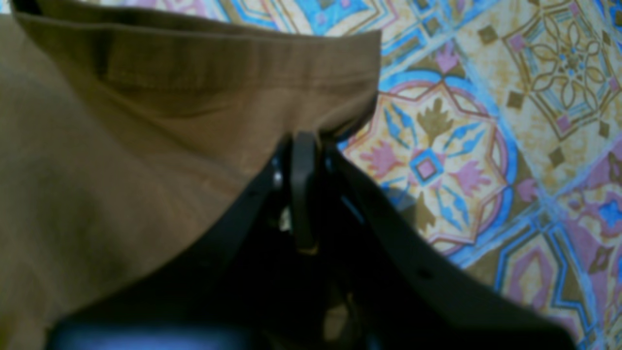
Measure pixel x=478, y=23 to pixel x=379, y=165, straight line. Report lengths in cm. approx. 8.1 centimeters
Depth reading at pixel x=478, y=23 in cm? approx. 12.2 centimeters
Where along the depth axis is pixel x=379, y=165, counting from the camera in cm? approx. 12.0 centimeters
